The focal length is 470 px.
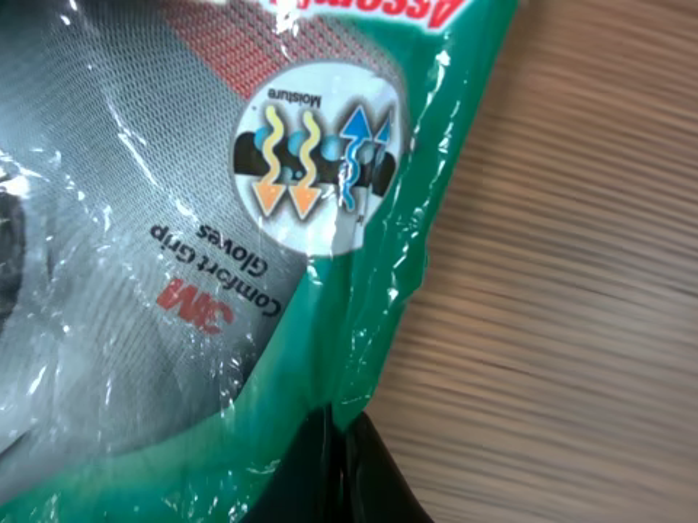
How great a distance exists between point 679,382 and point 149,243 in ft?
0.367

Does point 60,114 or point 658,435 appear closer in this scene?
point 60,114

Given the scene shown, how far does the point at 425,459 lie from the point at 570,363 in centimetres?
3.7

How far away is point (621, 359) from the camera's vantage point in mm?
99

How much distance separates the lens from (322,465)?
0.070 meters

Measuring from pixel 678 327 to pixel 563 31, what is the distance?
64mm

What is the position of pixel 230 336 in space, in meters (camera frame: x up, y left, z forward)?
(-0.014, 0.022, 0.089)

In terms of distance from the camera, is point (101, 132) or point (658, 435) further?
point (658, 435)

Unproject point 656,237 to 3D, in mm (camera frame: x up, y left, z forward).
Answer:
(5, -61, 94)

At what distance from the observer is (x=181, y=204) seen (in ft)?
0.275

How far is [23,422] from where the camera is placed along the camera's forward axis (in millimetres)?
91

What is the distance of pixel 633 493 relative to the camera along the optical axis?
0.106m

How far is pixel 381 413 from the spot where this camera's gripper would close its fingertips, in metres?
0.010

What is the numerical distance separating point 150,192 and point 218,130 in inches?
0.66

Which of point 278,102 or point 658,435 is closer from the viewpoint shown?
point 278,102

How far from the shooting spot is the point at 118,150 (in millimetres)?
82

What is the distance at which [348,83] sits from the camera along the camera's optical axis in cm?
8.1

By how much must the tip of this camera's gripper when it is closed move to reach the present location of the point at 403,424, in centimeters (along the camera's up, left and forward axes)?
(0.0, -1.4, 0.5)

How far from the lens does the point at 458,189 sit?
91 mm

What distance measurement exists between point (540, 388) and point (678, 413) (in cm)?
3.2

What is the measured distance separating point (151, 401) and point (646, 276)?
102 millimetres

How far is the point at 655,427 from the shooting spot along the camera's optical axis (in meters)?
0.103

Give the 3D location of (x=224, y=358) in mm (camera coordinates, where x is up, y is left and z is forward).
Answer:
(-19, 24, 90)

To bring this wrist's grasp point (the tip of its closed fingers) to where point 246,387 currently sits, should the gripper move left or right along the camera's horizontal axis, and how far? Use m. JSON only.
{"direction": "left", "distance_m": 0.018}
